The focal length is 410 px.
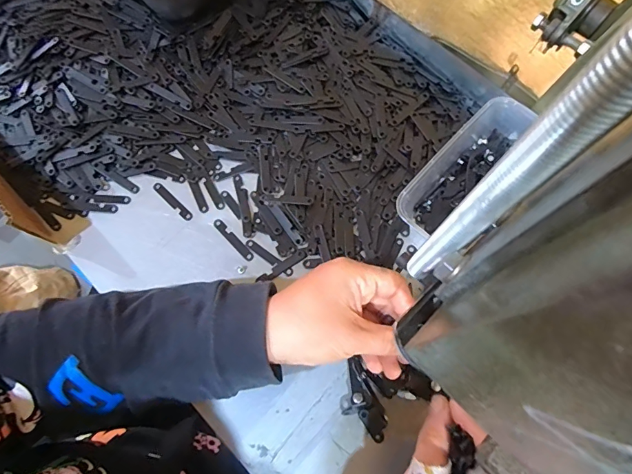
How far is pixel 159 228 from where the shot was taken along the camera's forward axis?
39.3 cm

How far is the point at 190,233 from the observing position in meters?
0.39

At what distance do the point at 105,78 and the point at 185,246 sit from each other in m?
0.20

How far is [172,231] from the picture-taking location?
391 mm

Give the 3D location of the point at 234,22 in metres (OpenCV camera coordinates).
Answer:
(-0.088, -0.231, 0.445)

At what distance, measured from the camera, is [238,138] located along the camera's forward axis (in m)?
0.42

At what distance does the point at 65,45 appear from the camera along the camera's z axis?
437mm

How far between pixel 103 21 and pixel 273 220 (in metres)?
0.29

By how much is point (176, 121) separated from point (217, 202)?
0.323 feet

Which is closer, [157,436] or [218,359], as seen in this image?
[218,359]

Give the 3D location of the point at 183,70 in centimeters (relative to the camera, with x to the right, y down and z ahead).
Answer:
(-14.0, -17.5, 43.5)

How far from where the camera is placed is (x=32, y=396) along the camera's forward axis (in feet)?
0.90

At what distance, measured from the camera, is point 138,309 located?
293 mm

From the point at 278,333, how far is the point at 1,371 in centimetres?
18.2

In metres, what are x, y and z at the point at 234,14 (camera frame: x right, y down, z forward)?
(-0.088, -0.239, 0.444)

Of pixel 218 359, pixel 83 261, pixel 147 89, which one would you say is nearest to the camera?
pixel 218 359

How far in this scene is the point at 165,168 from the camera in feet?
1.35

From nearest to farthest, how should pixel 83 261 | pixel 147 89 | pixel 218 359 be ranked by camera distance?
pixel 218 359, pixel 83 261, pixel 147 89

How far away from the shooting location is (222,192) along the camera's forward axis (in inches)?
15.85

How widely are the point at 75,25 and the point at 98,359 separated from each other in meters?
0.37

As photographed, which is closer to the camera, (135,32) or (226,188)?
(226,188)

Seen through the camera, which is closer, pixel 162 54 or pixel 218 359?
pixel 218 359

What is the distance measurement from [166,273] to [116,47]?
0.25 meters
